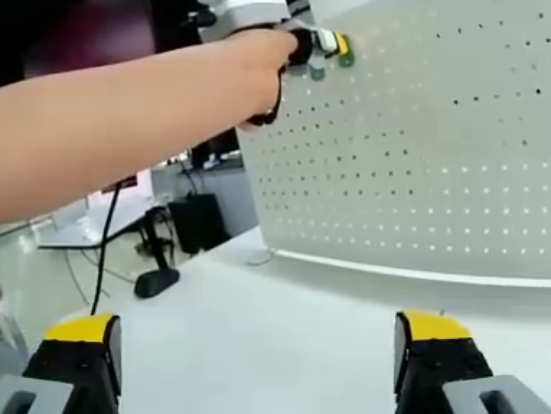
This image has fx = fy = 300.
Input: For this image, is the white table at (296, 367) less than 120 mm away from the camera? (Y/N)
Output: N
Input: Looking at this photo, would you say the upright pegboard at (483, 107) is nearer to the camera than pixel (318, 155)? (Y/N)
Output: Y
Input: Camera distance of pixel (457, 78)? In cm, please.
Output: around 27.0 cm
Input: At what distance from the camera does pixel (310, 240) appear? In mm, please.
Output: around 526 mm
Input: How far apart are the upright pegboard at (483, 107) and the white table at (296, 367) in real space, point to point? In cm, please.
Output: around 34.3 cm
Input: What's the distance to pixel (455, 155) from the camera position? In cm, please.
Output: around 30.7 cm
